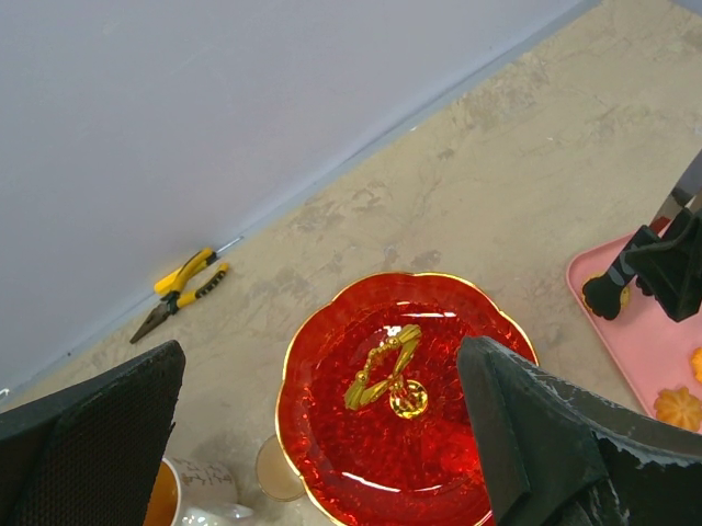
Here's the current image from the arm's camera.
- Give me the range from the camera to the spot at (131, 326).
- approx. 646 mm
- From the spot at (131, 326), how far is the spot at (652, 32)?
- approx. 833 mm
- Measure the straight-line distance from the spot at (441, 281) to the spot at (490, 41).
- approx. 540 mm
- what depth is the spot at (241, 72) at
- approx. 531 mm
- I want to know how far the spot at (652, 32) is from the camera.
- approx. 654 mm
